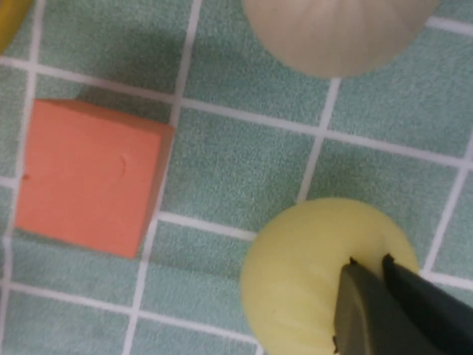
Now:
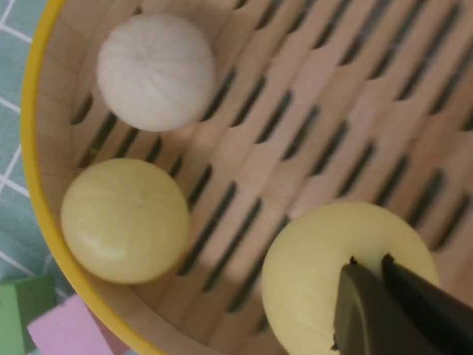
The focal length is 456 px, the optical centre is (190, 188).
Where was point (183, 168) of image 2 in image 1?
out of view
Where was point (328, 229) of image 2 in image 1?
moved
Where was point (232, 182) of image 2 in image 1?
out of view
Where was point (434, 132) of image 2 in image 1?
out of view
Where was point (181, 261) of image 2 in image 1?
out of view
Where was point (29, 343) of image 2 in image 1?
out of view
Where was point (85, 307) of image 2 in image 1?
out of view
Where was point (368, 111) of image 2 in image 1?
out of view
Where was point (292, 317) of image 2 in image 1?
moved
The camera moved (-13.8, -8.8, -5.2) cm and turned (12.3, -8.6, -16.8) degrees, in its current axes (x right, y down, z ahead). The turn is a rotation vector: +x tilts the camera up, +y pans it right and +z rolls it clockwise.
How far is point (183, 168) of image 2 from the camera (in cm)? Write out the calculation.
Match in image 1: out of view, so can't triangulate
Depth by eye: about 21.8 cm
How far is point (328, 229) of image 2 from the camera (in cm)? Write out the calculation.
Match in image 1: it moved, so can't triangulate
Depth by eye: about 11.8 cm
